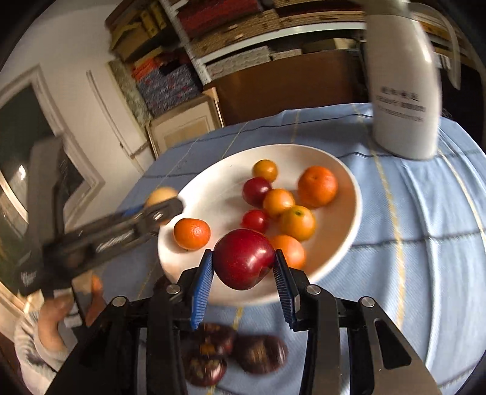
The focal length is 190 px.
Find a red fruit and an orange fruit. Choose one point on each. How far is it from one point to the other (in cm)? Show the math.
Red fruit: pixel (243, 255), depth ≈ 10.9 cm
Orange fruit: pixel (191, 233), depth ≈ 20.4 cm
Offset across the image ≈ 5.9 cm
Depth offset = 20.4 − 10.9 = 9.5 cm
Straight-line distance = √(offset across the image² + depth offset²) = √(5.9² + 9.5²) = 11.2 cm
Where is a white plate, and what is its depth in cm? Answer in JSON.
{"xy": [211, 198], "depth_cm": 29.9}
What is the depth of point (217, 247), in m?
0.119
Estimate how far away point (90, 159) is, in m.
0.911
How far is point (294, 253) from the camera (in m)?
0.149
